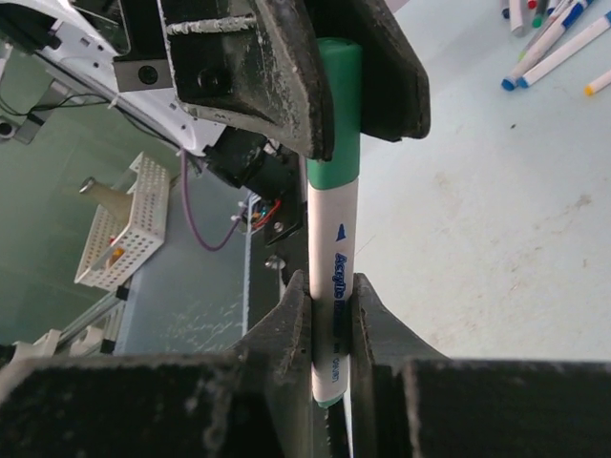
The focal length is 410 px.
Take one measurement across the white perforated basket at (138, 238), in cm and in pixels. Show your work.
Physical size ≈ 32.4 cm
Edge pixels: (108, 290), (151, 161)
Size in pixels = √((151 - 108)² + (290 - 161)²) = 136 px
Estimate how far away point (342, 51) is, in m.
0.076
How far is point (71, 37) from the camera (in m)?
0.415
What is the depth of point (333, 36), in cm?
8.4
